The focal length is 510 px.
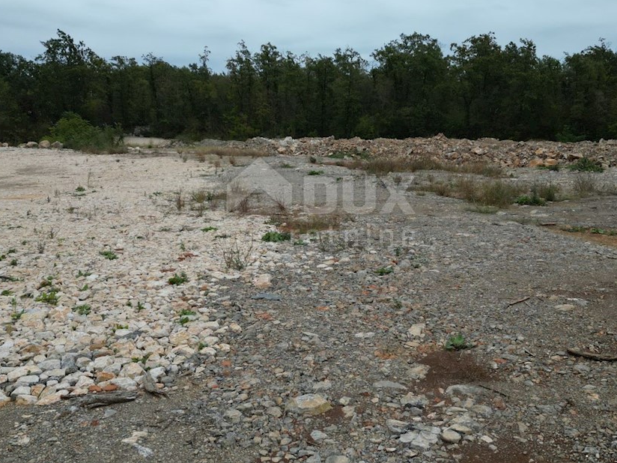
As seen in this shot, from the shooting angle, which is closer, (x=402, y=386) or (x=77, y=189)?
(x=402, y=386)

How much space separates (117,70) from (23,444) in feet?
156

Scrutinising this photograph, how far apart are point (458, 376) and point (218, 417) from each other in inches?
73.9

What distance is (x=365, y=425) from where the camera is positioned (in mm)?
3469

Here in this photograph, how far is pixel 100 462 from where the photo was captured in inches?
125

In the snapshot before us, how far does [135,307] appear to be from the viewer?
17.8 ft

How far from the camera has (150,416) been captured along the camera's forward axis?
3.65 m

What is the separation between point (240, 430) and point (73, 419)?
1.18 m

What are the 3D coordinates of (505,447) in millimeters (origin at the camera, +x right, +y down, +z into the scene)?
(1218, 1331, 3180)

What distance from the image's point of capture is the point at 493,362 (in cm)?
421

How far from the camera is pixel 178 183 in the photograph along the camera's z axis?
51.9 ft

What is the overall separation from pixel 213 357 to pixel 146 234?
4782 millimetres

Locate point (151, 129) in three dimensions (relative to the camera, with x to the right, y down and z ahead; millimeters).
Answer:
(-14305, -9385, 46011)

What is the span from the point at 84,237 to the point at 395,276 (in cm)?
519

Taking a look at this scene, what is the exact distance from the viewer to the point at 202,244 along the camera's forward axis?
8009mm

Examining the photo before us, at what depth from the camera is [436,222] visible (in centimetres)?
969

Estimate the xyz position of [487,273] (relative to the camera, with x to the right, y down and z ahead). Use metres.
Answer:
(2.27, 0.53, 6.41)

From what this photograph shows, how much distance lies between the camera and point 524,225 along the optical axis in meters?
9.32

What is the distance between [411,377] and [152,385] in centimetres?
202

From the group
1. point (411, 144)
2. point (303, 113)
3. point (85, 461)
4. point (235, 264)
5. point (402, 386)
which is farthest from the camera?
point (303, 113)

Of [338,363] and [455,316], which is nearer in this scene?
[338,363]

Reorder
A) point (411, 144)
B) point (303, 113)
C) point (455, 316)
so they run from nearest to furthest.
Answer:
point (455, 316)
point (411, 144)
point (303, 113)

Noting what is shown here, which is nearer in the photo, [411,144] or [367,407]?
[367,407]
